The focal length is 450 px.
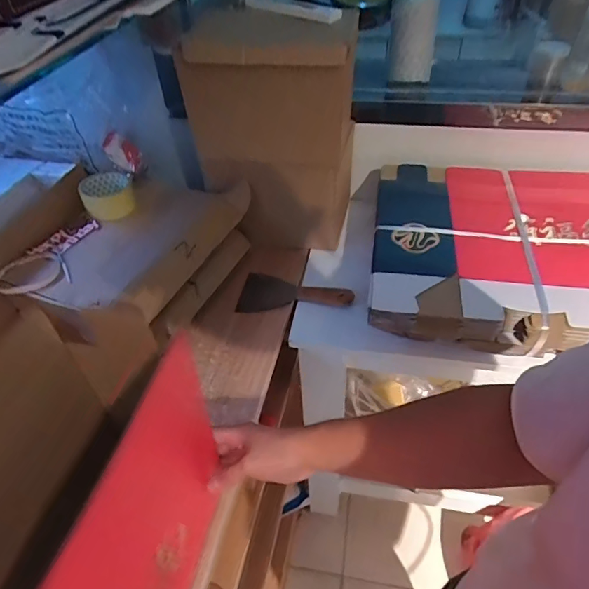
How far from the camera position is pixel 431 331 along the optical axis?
628 mm

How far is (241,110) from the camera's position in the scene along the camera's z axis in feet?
2.165

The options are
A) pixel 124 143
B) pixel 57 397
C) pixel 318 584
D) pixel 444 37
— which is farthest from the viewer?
pixel 444 37

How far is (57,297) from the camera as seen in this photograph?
24.39 inches

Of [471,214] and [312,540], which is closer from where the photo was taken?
[471,214]

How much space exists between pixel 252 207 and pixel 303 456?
49.2 cm

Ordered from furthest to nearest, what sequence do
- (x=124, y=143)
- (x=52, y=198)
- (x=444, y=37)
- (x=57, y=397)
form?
1. (x=444, y=37)
2. (x=124, y=143)
3. (x=52, y=198)
4. (x=57, y=397)

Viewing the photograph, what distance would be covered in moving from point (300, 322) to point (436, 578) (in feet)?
2.999

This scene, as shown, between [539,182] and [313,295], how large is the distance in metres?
0.467

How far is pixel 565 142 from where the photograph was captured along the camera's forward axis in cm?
80.8

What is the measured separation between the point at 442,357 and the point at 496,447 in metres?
0.307

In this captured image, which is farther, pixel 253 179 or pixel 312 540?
pixel 312 540

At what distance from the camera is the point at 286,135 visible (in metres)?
0.674

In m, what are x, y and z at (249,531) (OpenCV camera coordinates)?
(-0.066, 0.347, 0.659)

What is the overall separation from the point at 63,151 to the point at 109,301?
32.6 centimetres

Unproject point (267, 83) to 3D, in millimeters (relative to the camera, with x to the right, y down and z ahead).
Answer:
(-37, -286, 612)

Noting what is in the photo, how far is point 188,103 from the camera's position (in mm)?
683

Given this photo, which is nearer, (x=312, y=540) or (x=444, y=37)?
(x=312, y=540)

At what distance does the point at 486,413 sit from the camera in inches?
15.38

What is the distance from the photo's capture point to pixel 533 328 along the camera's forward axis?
1.950ft

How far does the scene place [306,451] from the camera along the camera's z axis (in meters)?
0.445

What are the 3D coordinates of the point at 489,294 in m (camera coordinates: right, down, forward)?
(0.270, 0.000, 0.626)

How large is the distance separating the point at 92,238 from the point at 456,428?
606 millimetres
